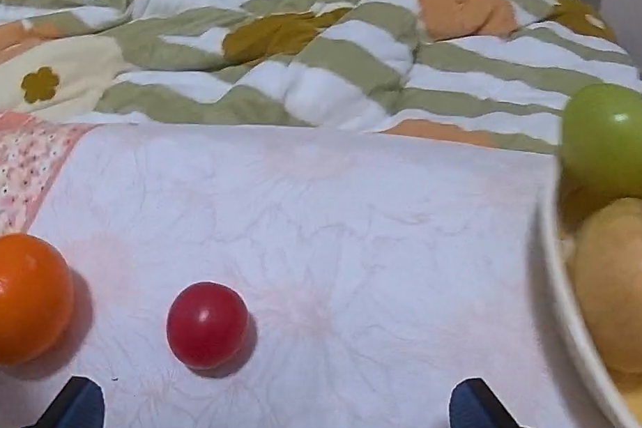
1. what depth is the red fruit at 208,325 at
153 mm
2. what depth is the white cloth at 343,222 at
199 mm
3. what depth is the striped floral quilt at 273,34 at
565 mm
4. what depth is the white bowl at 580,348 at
124 mm
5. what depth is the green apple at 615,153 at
131 mm
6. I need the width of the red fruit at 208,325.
32 mm
